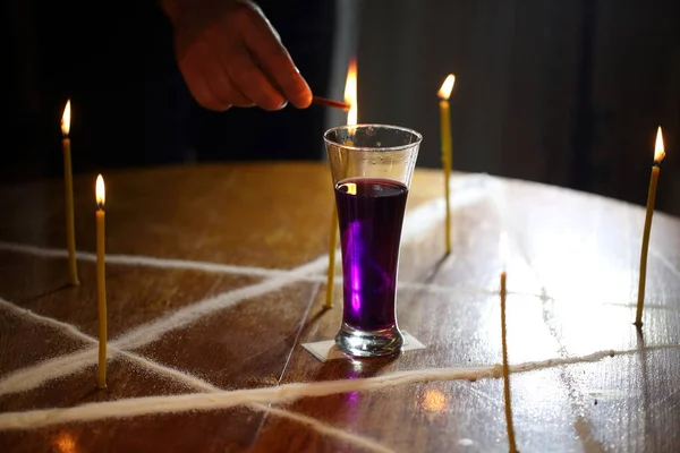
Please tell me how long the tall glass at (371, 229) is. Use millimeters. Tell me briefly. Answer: around 162 millimeters
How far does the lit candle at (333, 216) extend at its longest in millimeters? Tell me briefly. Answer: around 187 millimeters
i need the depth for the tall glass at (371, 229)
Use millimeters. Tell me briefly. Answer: Roughly 932 millimeters.
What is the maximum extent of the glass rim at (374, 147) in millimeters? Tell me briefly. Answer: Roughly 70 millimeters.
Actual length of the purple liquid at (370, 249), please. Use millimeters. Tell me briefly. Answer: close to 106 millimeters
